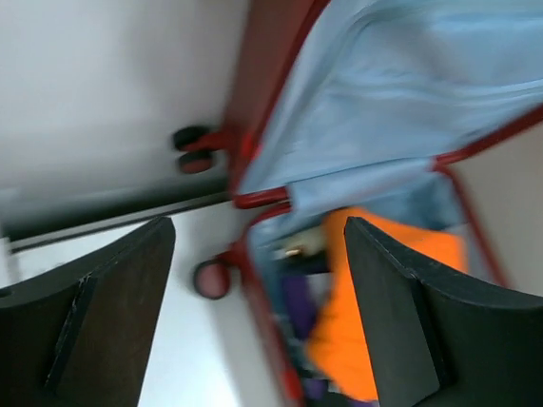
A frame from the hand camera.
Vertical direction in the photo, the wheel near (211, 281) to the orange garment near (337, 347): down.
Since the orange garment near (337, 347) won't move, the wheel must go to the right in the image to meet it.
